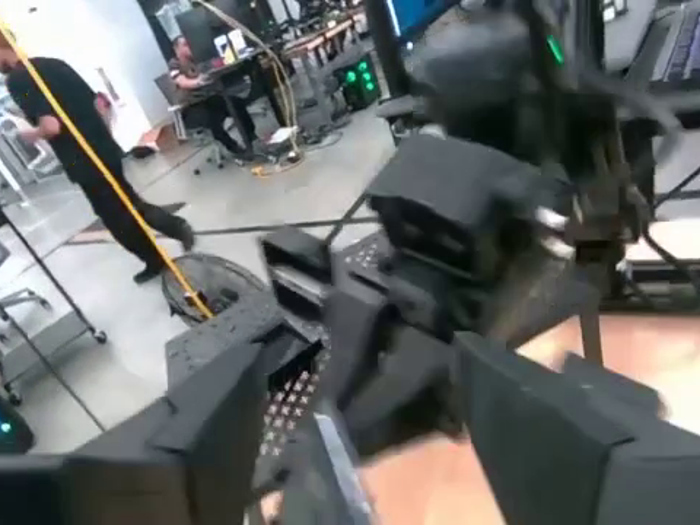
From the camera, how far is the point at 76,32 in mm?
4680

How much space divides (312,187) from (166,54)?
2878 millimetres

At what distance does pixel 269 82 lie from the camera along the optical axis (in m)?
4.35

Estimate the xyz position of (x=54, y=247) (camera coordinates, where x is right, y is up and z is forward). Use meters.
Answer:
(-2.919, 0.151, 4.413)

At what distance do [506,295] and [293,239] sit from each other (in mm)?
100

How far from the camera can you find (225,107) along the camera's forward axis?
4508mm

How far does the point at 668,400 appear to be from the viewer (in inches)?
16.91

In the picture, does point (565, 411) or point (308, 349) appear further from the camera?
point (308, 349)

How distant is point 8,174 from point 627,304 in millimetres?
5493

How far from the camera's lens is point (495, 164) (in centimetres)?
16.6

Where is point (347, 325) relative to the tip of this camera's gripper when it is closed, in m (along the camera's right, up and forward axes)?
(-0.002, -0.006, 0.085)

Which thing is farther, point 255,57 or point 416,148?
point 255,57

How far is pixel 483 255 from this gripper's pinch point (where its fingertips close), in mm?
83

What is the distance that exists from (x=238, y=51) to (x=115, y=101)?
6.114ft

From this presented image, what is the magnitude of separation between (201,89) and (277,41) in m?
0.82

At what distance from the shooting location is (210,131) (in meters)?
4.64

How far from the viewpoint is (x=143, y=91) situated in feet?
16.97

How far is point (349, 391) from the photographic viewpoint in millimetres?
185

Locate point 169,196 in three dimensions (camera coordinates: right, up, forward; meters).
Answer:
(-1.832, 0.671, 4.650)

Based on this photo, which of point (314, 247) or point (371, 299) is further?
point (314, 247)

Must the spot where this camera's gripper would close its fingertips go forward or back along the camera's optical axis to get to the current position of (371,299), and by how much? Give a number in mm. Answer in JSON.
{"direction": "forward", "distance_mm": 85}

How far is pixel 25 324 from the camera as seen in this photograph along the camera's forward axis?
3.00 metres

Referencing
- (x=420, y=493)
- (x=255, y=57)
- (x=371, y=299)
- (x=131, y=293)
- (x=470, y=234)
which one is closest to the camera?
(x=470, y=234)

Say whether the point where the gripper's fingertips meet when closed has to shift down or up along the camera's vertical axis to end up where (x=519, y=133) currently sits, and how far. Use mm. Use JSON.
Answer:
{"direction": "up", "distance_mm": 76}

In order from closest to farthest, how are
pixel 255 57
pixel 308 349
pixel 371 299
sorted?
pixel 371 299
pixel 308 349
pixel 255 57

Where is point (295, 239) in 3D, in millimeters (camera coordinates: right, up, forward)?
(-28, 11, 231)

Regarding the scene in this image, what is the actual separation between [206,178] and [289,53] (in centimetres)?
148.5
